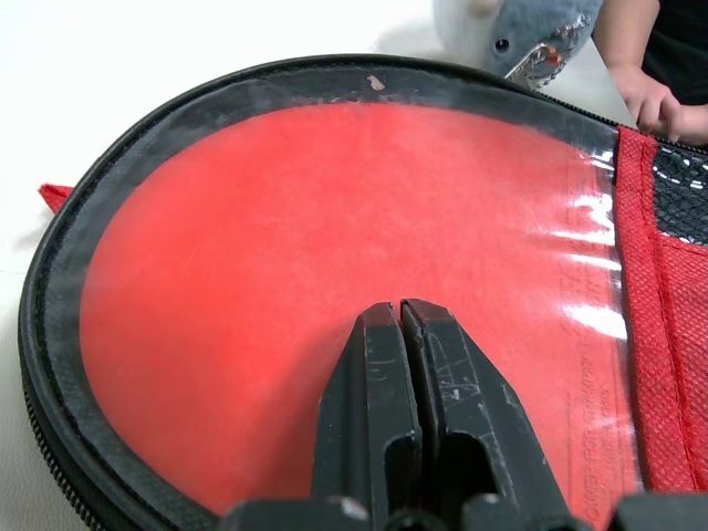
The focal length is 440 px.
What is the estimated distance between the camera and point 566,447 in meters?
0.094

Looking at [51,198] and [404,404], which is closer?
[404,404]

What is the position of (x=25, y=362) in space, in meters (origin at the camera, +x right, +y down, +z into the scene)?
(-0.069, 0.020, 0.090)

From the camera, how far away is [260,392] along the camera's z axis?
96 mm

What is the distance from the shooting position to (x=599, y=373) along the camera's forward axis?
10.4 cm

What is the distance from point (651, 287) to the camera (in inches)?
4.63

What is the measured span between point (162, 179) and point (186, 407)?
7.1 centimetres

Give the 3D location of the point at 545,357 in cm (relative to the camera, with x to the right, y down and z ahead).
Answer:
(4.7, 2.2, 10.6)

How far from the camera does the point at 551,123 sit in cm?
15.9

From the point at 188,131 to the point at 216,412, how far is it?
0.093m

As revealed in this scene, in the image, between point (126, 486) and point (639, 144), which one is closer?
point (126, 486)

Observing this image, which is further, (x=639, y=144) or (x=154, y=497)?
(x=639, y=144)

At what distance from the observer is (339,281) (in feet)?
0.376

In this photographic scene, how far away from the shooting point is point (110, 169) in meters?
0.126

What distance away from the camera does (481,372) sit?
6.8cm

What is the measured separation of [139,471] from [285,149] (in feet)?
0.325

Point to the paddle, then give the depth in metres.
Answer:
(331, 300), 0.111 metres
